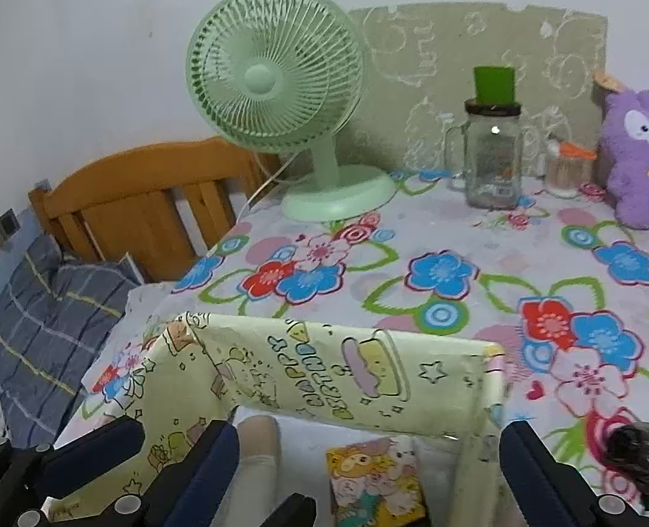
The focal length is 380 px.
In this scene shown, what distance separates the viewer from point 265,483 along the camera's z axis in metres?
0.205

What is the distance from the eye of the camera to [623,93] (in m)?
0.387

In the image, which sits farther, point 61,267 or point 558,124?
point 61,267

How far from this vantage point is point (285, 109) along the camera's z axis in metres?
0.411

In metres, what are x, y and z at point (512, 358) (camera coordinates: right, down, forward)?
(0.148, 0.072, 0.267)

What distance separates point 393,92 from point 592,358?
490 millimetres

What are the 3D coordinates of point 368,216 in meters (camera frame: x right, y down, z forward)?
(0.059, -0.065, 0.514)

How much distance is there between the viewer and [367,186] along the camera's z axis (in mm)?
549

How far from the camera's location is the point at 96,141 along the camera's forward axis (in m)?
0.827

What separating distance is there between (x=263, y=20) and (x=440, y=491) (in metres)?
0.452

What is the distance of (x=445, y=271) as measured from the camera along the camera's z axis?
1.240 feet

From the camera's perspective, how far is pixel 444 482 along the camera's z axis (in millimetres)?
190

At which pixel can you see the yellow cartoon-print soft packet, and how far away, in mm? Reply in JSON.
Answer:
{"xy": [381, 504], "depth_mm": 168}

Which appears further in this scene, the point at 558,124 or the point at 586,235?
the point at 558,124

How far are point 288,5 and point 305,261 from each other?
298 mm

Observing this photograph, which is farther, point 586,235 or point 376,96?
point 376,96

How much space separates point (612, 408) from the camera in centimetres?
20.3

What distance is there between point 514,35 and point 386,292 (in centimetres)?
43.7
